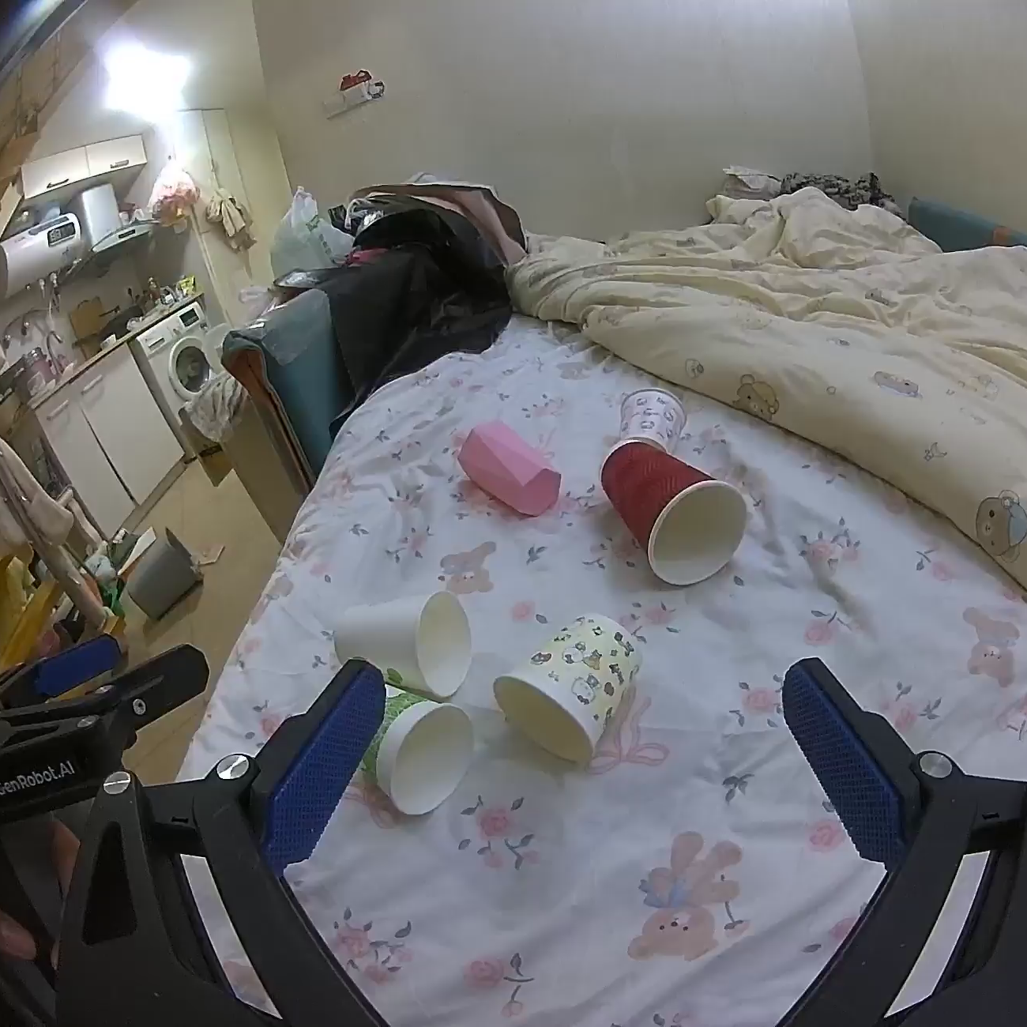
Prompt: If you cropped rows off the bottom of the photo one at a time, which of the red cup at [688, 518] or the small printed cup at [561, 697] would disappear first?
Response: The small printed cup

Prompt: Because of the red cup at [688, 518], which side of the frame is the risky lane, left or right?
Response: Right

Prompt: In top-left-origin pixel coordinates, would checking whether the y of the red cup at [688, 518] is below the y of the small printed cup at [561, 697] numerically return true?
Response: Yes

